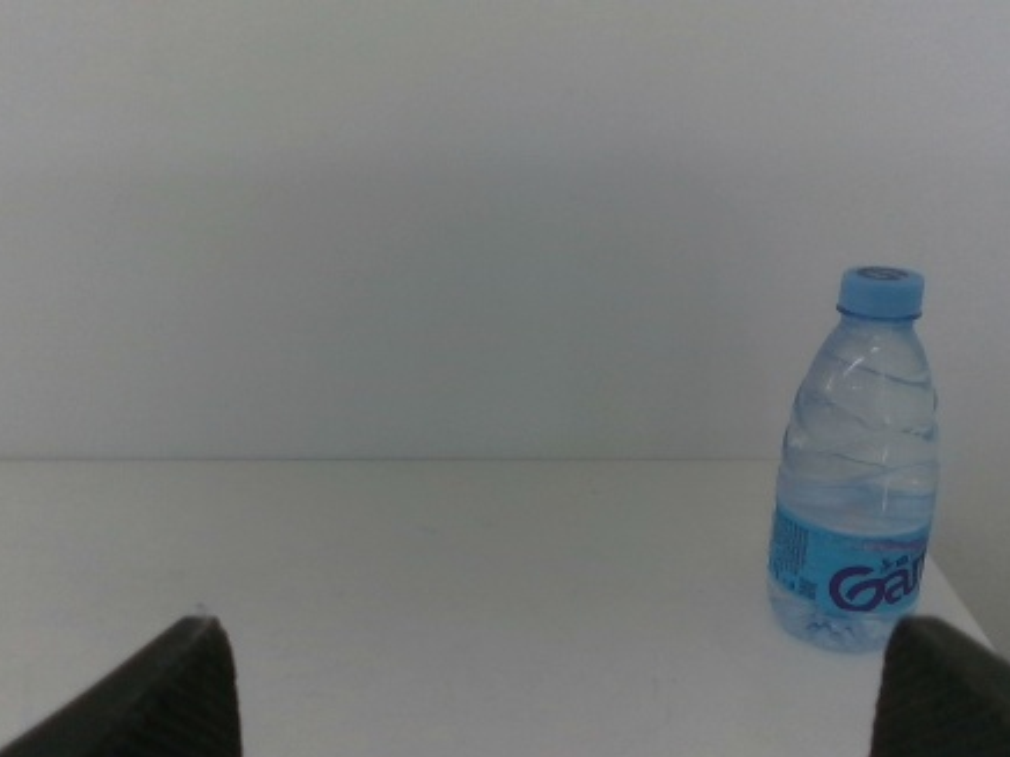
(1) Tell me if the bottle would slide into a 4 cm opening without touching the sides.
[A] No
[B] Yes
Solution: [A] No
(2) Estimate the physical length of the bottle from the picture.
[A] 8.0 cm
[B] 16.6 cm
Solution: [B] 16.6 cm
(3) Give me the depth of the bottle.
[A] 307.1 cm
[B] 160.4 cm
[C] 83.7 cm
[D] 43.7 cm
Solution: [D] 43.7 cm
